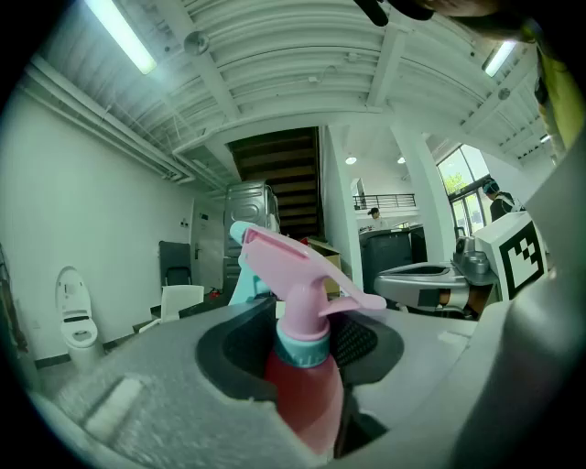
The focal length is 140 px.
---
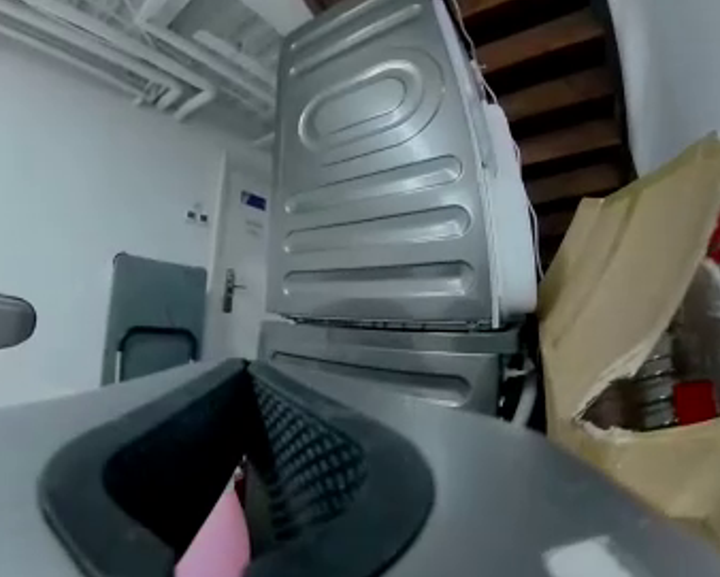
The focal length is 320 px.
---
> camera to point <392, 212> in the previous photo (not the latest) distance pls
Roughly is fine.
5.8 m
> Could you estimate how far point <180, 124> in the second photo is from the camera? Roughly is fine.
1.8 m
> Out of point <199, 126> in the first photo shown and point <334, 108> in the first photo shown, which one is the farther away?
point <199, 126> in the first photo shown
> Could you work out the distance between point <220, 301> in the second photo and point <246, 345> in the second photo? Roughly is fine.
0.4 m
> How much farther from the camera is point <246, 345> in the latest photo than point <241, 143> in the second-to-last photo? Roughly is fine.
0.7 m
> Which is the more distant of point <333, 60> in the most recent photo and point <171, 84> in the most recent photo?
point <171, 84> in the most recent photo
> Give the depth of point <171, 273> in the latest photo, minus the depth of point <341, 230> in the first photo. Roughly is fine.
0.2 m
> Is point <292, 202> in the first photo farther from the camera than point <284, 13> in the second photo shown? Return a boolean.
true
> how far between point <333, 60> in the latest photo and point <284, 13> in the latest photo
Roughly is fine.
1.0 m
